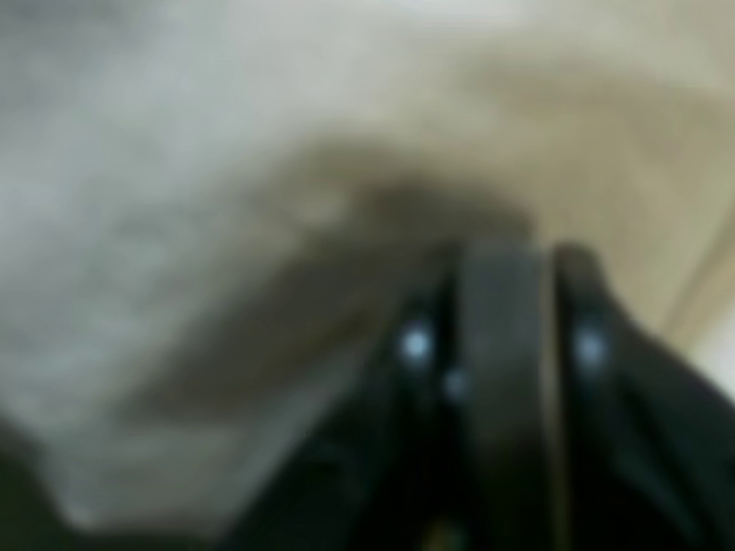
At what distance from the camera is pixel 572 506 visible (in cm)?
9.1

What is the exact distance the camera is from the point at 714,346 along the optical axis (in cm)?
13.4

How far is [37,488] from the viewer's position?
15.9 centimetres

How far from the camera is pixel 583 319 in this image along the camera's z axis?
0.317 ft
